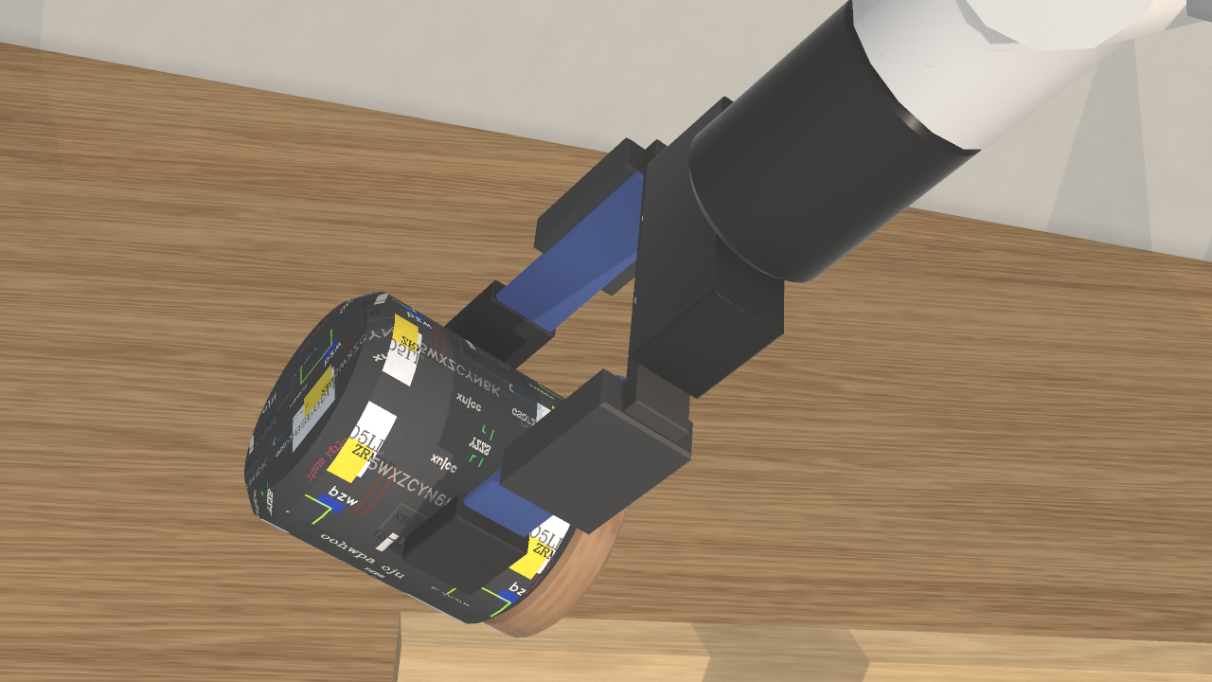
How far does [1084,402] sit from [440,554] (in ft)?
9.016

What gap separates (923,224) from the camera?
3.646 meters

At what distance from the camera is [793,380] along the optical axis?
3.066 meters

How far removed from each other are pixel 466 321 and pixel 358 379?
67 millimetres

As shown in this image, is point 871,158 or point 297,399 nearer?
point 871,158

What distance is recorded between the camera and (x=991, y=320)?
3.347 meters

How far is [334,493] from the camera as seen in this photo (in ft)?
1.775

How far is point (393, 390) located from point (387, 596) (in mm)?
1940

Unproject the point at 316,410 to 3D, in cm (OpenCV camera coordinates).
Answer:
(-8.7, 2.1, 55.1)

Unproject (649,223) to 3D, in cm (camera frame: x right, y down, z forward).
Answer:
(1.2, -3.4, 52.2)

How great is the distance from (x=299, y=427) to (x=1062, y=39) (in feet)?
0.860

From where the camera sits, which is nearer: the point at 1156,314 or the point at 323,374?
the point at 323,374

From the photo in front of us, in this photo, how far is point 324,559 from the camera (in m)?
2.486

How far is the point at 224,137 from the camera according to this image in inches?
138.45

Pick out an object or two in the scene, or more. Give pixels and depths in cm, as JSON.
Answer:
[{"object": "jar", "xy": [406, 452], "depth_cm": 54.2}]

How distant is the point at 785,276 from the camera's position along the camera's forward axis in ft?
1.594

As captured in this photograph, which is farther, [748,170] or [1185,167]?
[1185,167]

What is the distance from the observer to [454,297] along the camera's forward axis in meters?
3.131
